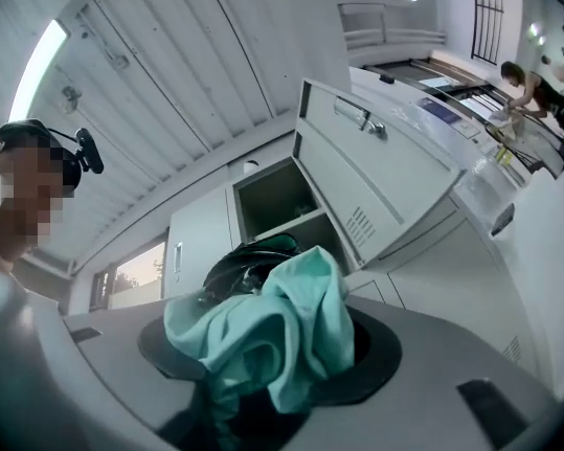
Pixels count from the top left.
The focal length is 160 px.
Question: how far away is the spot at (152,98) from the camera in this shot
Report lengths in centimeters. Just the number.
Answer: 80.4

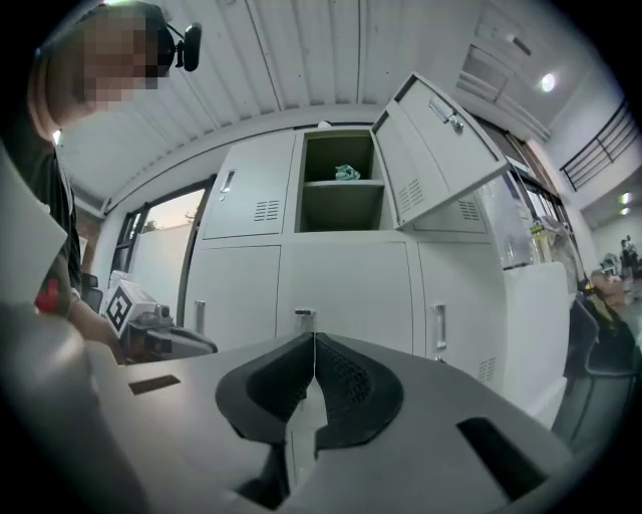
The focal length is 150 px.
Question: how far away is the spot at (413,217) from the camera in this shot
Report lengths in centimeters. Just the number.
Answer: 28.8

